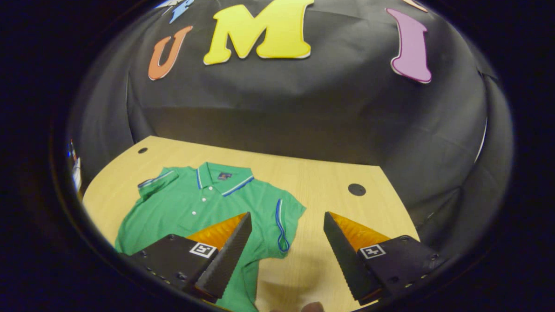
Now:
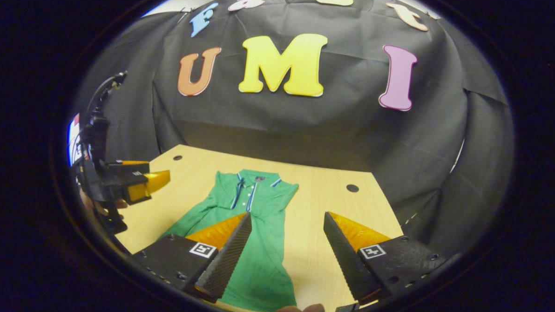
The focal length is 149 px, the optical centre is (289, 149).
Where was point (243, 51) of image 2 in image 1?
[213, 23]
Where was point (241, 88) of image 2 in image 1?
[206, 60]
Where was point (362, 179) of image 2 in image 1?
[369, 175]
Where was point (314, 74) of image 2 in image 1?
[297, 32]
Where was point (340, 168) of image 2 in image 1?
[338, 160]
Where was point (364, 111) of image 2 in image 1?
[371, 79]
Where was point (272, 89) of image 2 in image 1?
[241, 55]
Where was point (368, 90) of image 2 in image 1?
[375, 50]
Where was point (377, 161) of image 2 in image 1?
[388, 150]
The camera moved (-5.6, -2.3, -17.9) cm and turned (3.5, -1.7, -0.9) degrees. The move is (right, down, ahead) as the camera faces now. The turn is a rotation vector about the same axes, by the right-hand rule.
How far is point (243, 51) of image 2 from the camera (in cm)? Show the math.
Match in image 1: (213, 23)
Lens distortion: too large to triangulate
Depth ≈ 49.0 cm
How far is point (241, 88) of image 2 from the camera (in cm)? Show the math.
Match in image 1: (206, 60)
Lens distortion: too large to triangulate
Depth ≈ 55.6 cm
